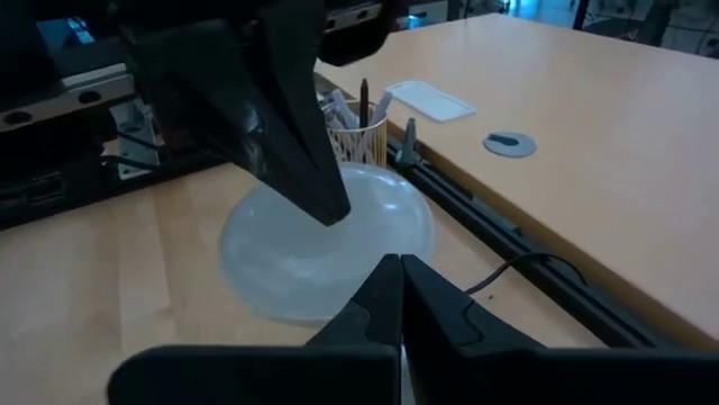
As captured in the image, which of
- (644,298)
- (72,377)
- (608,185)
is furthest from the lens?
(608,185)

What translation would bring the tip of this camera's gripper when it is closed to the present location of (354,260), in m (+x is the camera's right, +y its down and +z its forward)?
(-0.014, 0.002, 0.026)

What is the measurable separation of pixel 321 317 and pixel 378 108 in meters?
0.319

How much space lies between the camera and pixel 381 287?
0.080 meters

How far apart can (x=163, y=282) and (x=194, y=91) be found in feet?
0.964

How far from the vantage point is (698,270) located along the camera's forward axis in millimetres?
341

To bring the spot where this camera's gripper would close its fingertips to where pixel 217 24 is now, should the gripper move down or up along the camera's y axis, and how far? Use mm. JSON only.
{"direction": "up", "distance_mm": 81}

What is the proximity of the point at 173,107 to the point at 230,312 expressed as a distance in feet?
0.785

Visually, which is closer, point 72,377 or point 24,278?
point 72,377

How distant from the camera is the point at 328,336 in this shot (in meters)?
0.060

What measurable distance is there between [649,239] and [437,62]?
596 mm

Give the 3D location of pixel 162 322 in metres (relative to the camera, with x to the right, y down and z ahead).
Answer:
(-0.180, 0.106, 0.324)

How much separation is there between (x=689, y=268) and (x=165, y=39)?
450 millimetres

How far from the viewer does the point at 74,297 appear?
1.148ft

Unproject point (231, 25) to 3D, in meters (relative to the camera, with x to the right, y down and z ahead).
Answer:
(-0.049, -0.066, 0.135)

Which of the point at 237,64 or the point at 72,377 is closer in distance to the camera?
the point at 237,64

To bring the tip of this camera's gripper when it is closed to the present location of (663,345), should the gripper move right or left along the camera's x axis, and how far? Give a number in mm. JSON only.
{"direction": "right", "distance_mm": 214}

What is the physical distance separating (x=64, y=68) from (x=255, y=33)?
0.215ft

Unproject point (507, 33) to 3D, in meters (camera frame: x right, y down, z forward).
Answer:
(0.395, -0.468, 0.995)

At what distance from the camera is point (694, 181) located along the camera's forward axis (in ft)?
1.467

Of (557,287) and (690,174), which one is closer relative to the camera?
(557,287)

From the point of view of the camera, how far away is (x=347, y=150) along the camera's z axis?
40.9cm

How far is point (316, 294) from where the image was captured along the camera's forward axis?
0.128 m

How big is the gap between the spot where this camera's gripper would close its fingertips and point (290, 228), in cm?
5.1

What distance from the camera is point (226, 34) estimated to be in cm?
12.8

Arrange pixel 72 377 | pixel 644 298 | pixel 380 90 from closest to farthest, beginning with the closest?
pixel 72 377 → pixel 644 298 → pixel 380 90

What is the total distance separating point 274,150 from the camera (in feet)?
0.444
